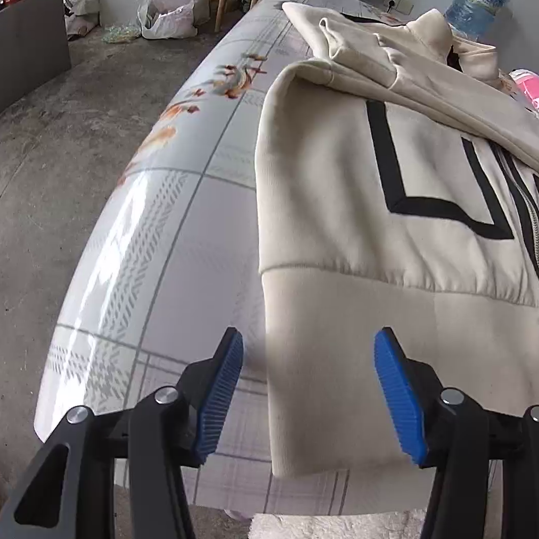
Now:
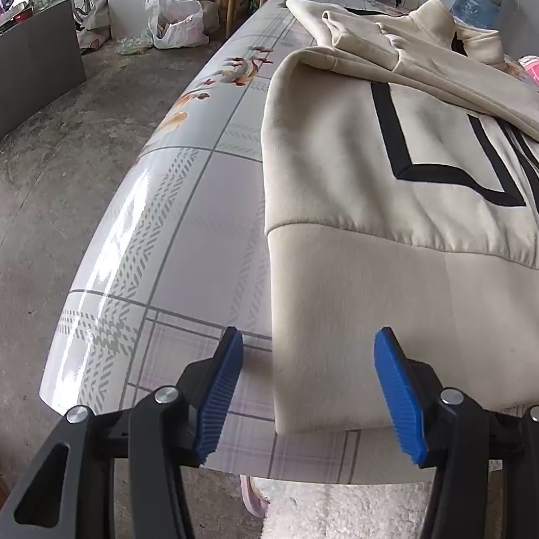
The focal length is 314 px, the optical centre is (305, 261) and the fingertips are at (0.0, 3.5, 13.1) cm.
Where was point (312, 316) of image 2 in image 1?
[307, 360]
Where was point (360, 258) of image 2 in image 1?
[354, 302]
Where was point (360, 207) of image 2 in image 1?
[356, 247]
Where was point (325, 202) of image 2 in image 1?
[321, 241]
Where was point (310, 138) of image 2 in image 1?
[305, 166]
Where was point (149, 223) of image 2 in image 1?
[136, 256]
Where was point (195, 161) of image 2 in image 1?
[183, 186]
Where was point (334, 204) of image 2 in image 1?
[331, 243]
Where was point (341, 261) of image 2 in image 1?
[336, 306]
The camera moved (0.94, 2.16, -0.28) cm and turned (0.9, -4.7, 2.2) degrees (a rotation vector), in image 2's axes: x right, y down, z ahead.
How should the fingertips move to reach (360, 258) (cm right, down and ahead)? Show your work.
Match in image 1: (354, 302)
Lens distortion: small
Corrected for the turn = (354, 302) rotated by (-0.9, 4.7, -2.2) degrees = (383, 305)
Shift in y = 305 - 258 = 47 px
Pixels from centre = 305 - 261 = 44 px
Depth = (focal length * move down - pixels from centre * move ahead) / shift = (314 * 2.16 - 44 * (-0.28)) / 47 = (678.24 - (-12.32)) / 47 = 690.56 / 47 = 14.7 cm
Right of the camera = (x - centre x) * depth / focal length = (360 - 305) * 14.7 / 314 = 2.6 cm
Down from the camera = (y - centre y) * depth / focal length = (258 - 261) * 14.7 / 314 = -0.1 cm
Offset = (right, down, depth) - fingertips = (2.6, -0.1, 14.7) - (0.0, 3.5, 13.1) = (2.6, -3.6, 1.6) cm
Between the fingers? no
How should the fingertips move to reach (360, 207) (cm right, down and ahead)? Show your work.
Match in image 1: (356, 247)
Lens distortion: small
Corrected for the turn = (356, 247) rotated by (-0.9, 4.7, -2.2) degrees = (382, 249)
Shift in y = 249 - 207 = 42 px
Pixels from centre = 249 - 261 = -12 px
Depth = (focal length * move down - pixels from centre * move ahead) / shift = (314 * 2.16 - (-12) * (-0.28)) / 42 = (678.24 - 3.36) / 42 = 674.88 / 42 = 16.1 cm
Right of the camera = (x - centre x) * depth / focal length = (360 - 305) * 16.1 / 314 = 2.8 cm
Down from the camera = (y - centre y) * depth / focal length = (207 - 261) * 16.1 / 314 = -2.8 cm
Offset = (right, down, depth) - fingertips = (2.8, -2.8, 16.1) - (0.0, 3.5, 13.1) = (2.8, -6.3, 3.0) cm
Between the fingers? no
